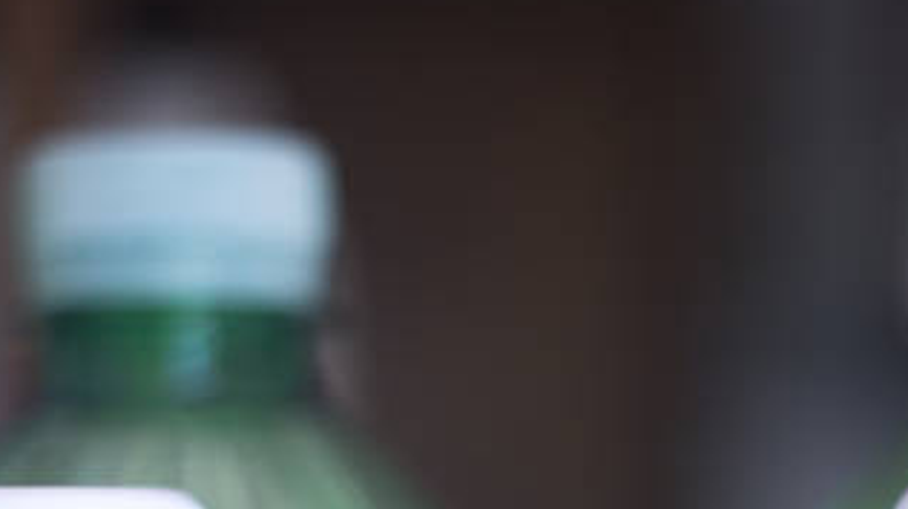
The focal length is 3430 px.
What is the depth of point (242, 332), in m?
0.331
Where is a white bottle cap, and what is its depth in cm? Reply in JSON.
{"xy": [176, 217], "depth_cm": 31.6}
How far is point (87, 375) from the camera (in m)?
0.330
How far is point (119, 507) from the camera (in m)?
0.230
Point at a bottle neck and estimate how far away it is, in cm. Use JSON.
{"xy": [176, 355], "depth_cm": 33.0}
